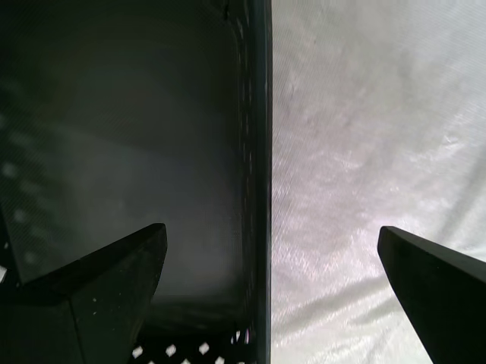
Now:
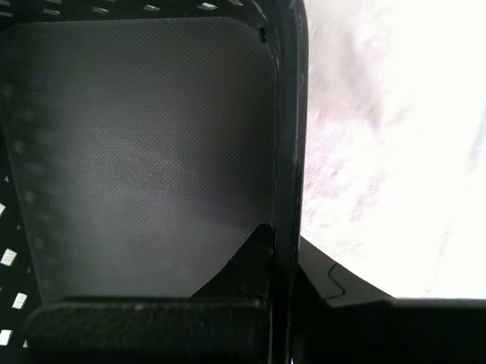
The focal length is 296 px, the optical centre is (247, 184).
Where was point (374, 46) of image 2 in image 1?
out of view
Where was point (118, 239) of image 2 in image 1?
[86, 164]
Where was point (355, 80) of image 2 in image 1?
[394, 13]
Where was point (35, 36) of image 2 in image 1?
out of view
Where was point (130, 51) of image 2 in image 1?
out of view
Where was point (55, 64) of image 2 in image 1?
out of view
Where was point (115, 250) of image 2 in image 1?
[82, 177]
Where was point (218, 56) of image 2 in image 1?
out of view
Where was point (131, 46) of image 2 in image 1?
out of view
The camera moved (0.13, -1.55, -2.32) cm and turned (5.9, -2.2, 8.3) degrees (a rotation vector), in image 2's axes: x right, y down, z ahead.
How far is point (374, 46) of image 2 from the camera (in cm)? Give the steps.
In image 1: out of view, so can't triangulate
Depth ≈ 15.6 cm
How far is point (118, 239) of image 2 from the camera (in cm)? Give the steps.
In image 1: (86, 164)
Lens distortion: small
Without the rotation = (86, 164) rotated by (-5.9, 2.2, -8.3) degrees = (101, 217)
Shift in y = 217 - 239 = -22 px
Pixels from centre = 217 - 184 = 33 px
Depth = (focal length × move down - pixels from centre × move ahead) / shift = (296 × (-1.55) - 33 × (-2.32)) / (-22) = (-458.8 - (-76.56)) / (-22) = -382.24 / (-22) = 17.4 cm
